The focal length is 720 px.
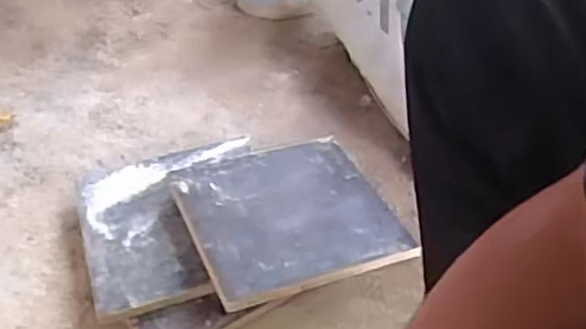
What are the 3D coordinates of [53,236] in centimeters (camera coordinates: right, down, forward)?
(-31.4, 9.5, 94.9)

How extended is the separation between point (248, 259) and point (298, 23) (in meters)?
0.582

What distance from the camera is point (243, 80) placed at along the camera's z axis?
1.165 meters

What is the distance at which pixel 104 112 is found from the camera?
1.133m

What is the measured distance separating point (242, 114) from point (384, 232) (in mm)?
332

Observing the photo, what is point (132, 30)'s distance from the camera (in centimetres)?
130.2

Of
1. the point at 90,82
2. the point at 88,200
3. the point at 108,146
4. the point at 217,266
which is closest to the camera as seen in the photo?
the point at 217,266

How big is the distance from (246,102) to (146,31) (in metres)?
0.301

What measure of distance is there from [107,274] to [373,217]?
1.098ft

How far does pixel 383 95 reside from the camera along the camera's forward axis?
1.025 metres

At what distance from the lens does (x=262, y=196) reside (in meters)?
0.927

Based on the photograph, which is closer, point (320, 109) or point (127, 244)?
point (127, 244)

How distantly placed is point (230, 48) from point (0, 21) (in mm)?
449

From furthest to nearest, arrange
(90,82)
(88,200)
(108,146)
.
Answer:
(90,82)
(108,146)
(88,200)

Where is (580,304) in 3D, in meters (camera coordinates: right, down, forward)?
(0.147, 0.071, 0.364)

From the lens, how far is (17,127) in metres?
1.102

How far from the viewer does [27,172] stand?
1.037 metres

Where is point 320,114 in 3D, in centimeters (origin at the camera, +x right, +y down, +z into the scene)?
(4.3, -7.7, 110.8)

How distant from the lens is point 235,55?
1.233m

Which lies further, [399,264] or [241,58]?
[241,58]

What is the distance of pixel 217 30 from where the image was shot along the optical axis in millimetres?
1307

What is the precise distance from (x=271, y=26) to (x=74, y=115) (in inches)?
15.12

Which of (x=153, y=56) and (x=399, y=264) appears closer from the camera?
(x=399, y=264)
